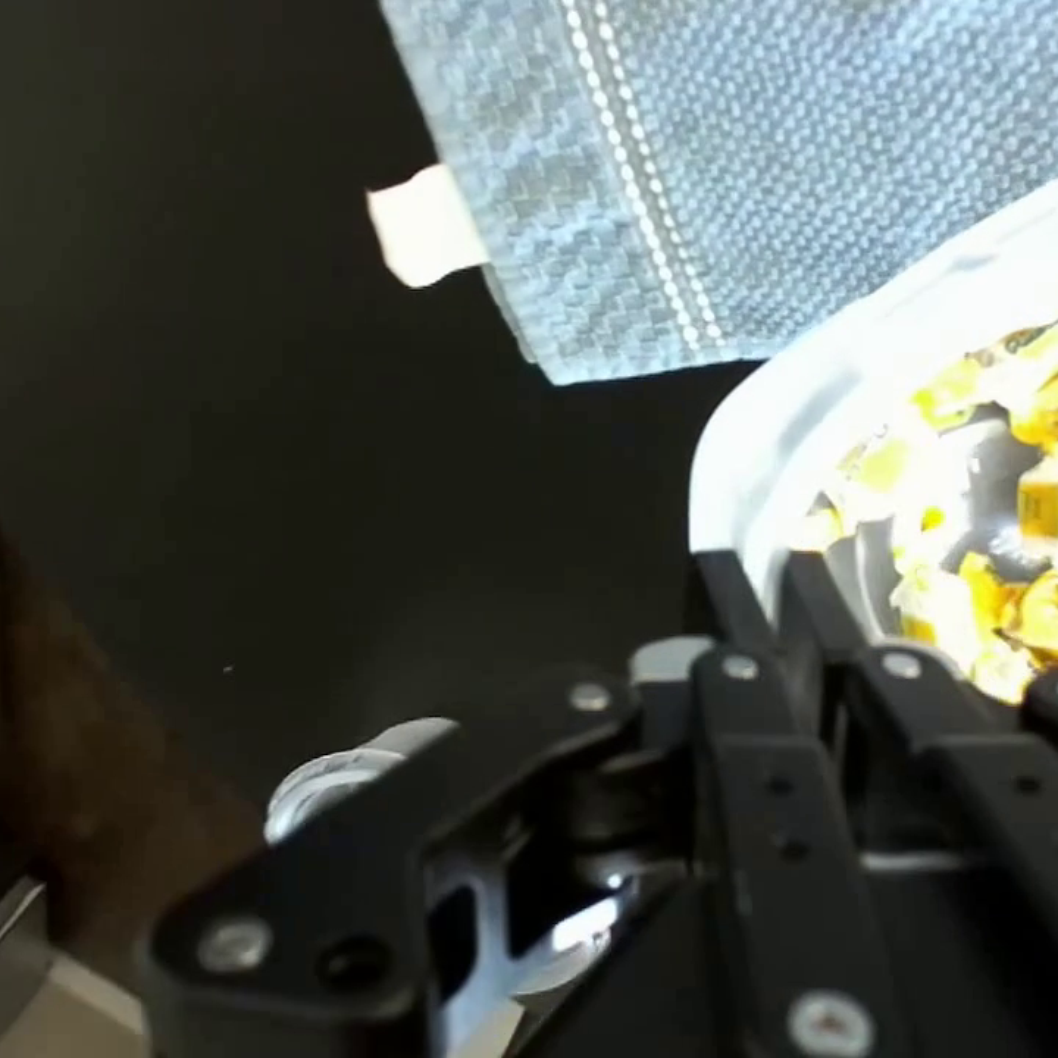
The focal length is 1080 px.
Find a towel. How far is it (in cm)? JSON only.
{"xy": [717, 156], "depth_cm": 31.1}
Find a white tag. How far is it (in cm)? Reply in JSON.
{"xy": [418, 210], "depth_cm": 36.0}
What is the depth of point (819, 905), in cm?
8.3
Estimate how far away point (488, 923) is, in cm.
11.4
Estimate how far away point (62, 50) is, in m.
0.379
